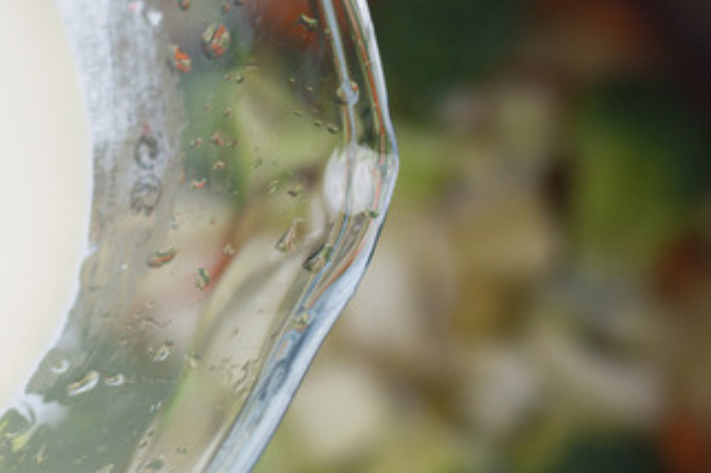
I want to know how far the broccoli floret at 637,172 is from the camera. Use millimetres. Leave out the unit.

376

